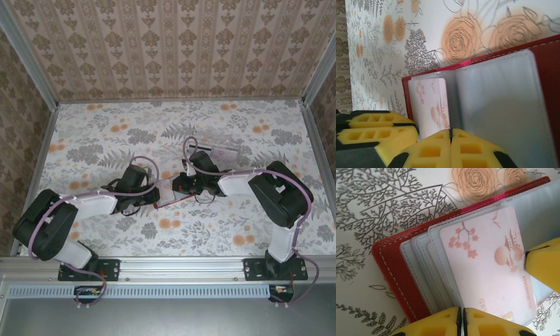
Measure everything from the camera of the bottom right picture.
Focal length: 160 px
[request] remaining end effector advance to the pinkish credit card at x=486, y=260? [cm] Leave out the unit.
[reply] 1.6
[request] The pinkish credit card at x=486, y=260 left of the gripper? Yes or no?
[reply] no
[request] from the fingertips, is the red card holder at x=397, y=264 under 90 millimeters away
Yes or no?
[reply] yes
